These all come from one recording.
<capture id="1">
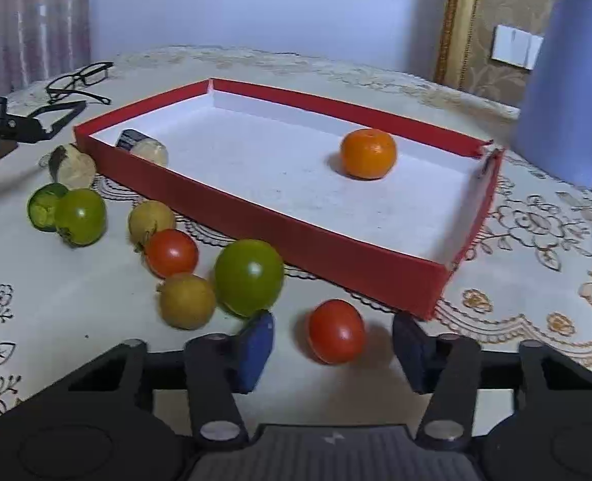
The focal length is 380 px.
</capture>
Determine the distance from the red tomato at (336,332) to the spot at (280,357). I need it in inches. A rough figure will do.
Around 1 in
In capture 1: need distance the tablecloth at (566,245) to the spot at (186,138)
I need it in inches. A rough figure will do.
Around 13 in
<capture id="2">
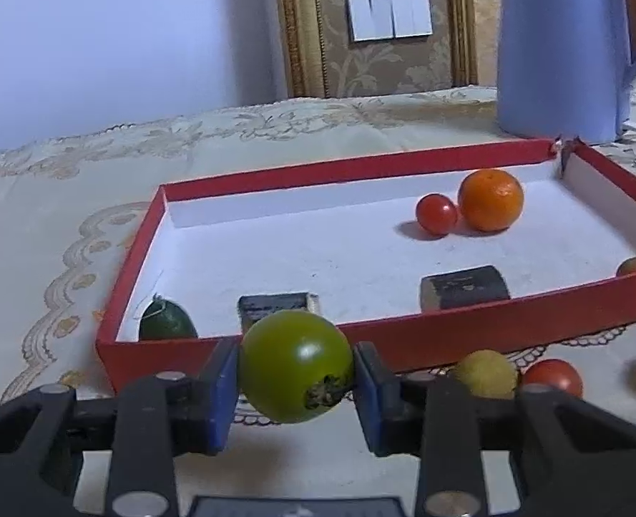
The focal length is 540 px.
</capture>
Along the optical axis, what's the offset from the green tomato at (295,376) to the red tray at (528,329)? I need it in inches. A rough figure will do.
Around 3 in
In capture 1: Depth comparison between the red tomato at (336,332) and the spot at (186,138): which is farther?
The spot at (186,138)
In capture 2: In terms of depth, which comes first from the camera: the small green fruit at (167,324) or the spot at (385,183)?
The small green fruit at (167,324)
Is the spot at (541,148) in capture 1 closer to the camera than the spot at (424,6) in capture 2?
Yep
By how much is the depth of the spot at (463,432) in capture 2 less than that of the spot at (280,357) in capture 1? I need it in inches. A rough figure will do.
3 in
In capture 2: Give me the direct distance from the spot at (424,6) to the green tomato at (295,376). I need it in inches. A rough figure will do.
Around 39 in
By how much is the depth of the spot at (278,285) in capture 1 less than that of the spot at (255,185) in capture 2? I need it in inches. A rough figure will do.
8 in
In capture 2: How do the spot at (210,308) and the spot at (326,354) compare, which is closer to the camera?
The spot at (326,354)
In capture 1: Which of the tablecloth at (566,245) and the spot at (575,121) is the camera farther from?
The spot at (575,121)
